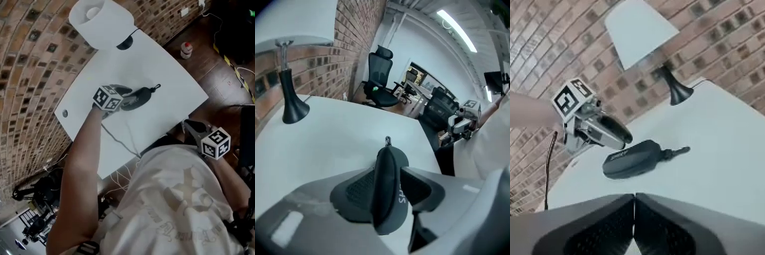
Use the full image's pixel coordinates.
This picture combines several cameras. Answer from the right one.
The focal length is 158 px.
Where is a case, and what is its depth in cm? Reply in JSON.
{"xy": [635, 160], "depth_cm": 31.3}
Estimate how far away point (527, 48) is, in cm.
68.7
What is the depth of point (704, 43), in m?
0.571
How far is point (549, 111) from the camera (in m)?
0.363
